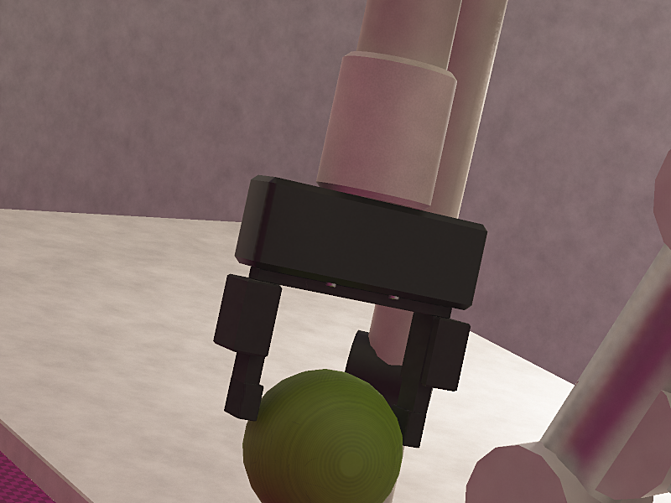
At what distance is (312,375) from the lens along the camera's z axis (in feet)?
2.553

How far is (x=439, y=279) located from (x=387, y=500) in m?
0.469

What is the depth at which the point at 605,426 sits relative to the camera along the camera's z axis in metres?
1.124

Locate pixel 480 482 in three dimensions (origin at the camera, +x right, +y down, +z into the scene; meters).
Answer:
(0.106, 0.169, 1.181)

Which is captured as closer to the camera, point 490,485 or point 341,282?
point 341,282

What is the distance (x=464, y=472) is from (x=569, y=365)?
2.669m

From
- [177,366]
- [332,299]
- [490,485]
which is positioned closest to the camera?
[490,485]

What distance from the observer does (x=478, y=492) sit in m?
1.182

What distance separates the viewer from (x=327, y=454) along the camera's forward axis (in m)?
0.753

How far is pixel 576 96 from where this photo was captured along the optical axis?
4.213m

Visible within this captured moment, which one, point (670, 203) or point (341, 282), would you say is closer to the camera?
point (341, 282)

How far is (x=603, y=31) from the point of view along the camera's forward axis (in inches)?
163.77

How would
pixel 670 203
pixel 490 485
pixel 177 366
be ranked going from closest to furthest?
pixel 670 203
pixel 490 485
pixel 177 366

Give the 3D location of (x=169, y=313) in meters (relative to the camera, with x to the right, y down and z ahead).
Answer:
(-0.207, 0.076, 2.002)

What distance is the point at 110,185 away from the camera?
510.3 cm

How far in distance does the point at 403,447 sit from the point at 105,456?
37.6cm

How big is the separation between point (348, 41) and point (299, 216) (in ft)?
12.677

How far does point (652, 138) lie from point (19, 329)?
8.538 feet

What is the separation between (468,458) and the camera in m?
1.701

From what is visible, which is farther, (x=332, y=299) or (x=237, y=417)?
(x=332, y=299)

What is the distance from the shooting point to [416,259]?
0.788 metres

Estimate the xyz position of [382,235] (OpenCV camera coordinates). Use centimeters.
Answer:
(2.3, -0.7, 78.0)

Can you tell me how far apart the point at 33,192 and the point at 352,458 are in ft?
15.245
